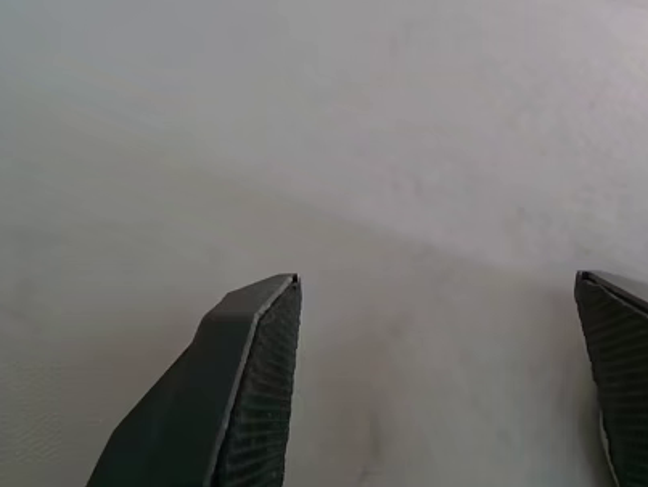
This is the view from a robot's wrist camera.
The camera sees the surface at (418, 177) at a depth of 154 mm.
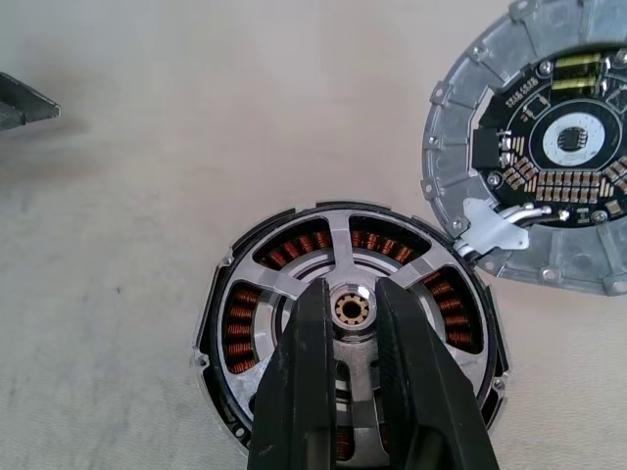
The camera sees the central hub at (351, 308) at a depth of 102 mm.
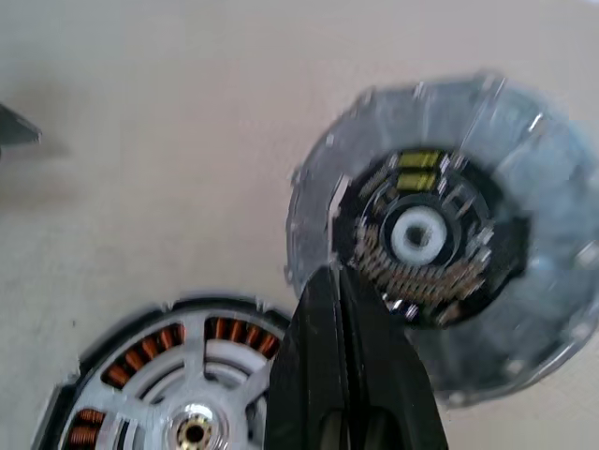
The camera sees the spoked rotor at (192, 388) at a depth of 114 mm.
